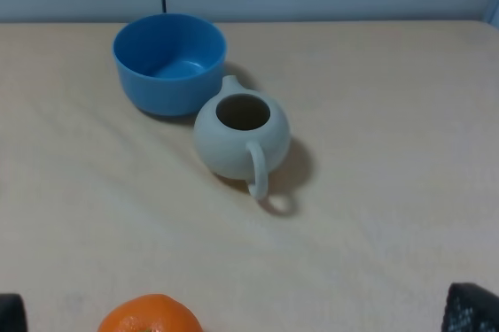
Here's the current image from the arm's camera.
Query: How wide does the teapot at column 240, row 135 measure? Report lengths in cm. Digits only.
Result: 8.6
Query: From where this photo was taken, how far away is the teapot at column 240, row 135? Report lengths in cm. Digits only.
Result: 45.7
